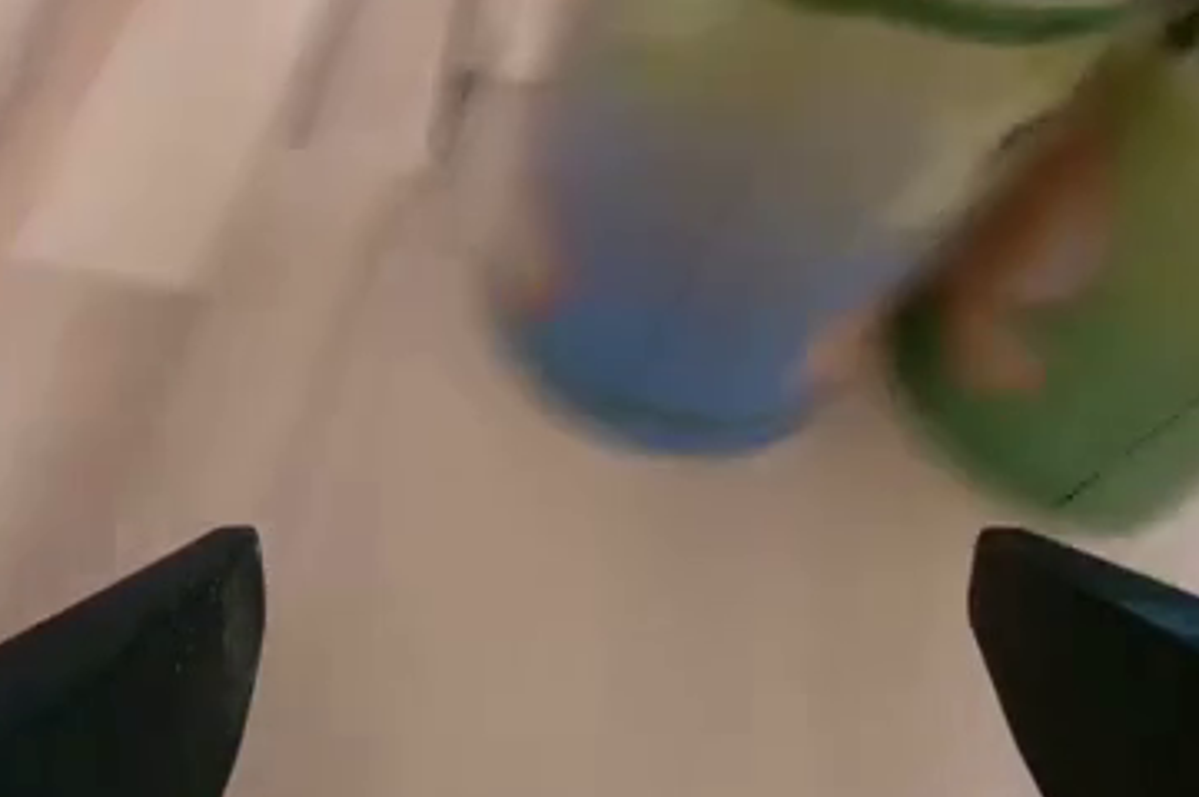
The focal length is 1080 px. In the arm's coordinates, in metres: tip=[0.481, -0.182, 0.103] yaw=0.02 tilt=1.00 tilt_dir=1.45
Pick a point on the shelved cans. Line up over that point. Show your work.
Shelved cans: at (812, 144)
Going straight down, the gripper lands at: (529, 732)
Gap right in the picture ~ 0.017 m
Gap up in the picture ~ 0.044 m
Picture right, in the arm's axes = (cos(yaw), sin(yaw)) = (cos(0.02), sin(0.02)) = (1.000, 0.020)
Picture up, in the arm's axes = (-sin(yaw), cos(yaw)) = (-0.020, 1.000)
Move = gap right * picture right + gap up * picture up = 0.017 * (1.000, 0.020) + 0.044 * (-0.020, 1.000) = (0.016, 0.044) m
New position = tip + move = (0.481, -0.182) + (0.016, 0.044) = (0.497, -0.138) m
Length of the move = sqrt(0.016**2 + 0.044**2) = 0.047 m
Already lined up (within 0.02 m)? 0.047 >= 0.02, so no
